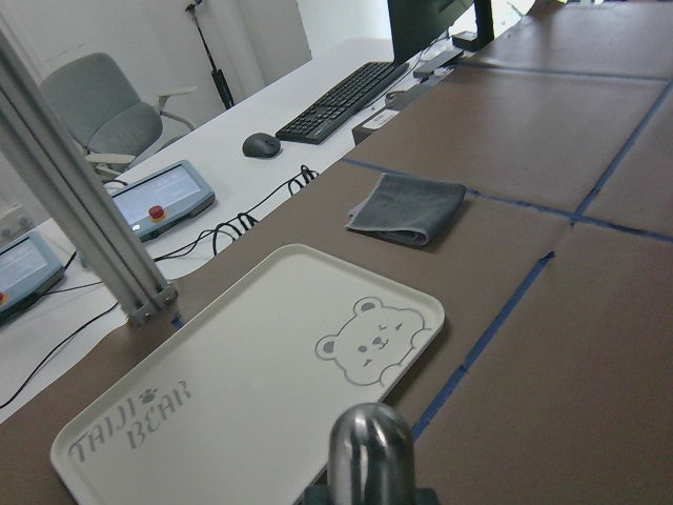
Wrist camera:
I want to know how far point x=222, y=332 is from the camera. Give it in m. Reply in plain English. Close to 0.560 metres.
I want to know how far point x=606, y=301 is from the camera. Give it in m. Reply in plain English. Close to 0.454 metres.
I want to know how far point x=322, y=64 is from the camera. Give it in m. Reply in plain English. Close to 1.255 metres.
I want to know how far point x=594, y=469 is from the camera. Give it in m. Reply in plain English. Close to 0.364 metres.
I want to know how far point x=80, y=231 is from the camera. Give it in m. Reply in plain English. Close to 0.530 metres.
